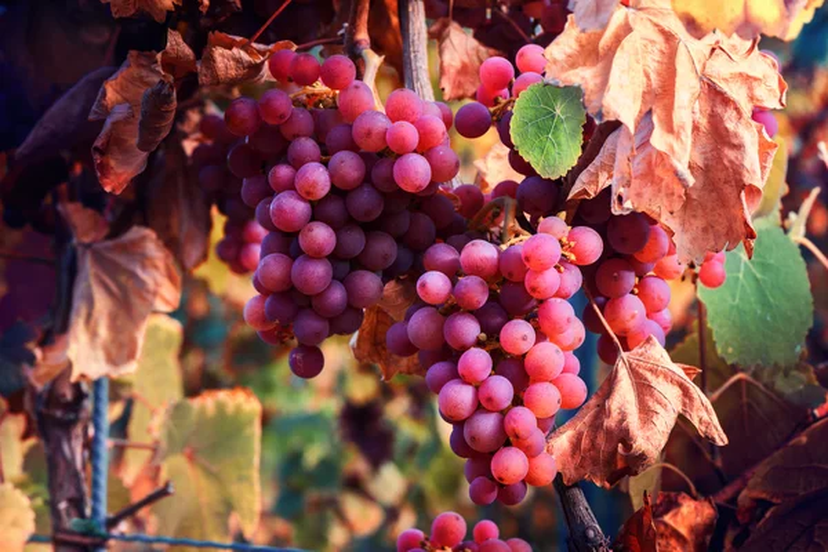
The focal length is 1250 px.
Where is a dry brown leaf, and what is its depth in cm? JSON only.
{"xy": [631, 418], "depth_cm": 53.5}
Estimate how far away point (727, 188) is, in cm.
52.3
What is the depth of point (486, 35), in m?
0.695
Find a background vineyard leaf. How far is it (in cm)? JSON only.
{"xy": [762, 302], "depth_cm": 68.9}
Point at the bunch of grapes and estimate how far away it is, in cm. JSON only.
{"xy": [336, 196], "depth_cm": 54.8}
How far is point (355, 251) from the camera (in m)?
0.545
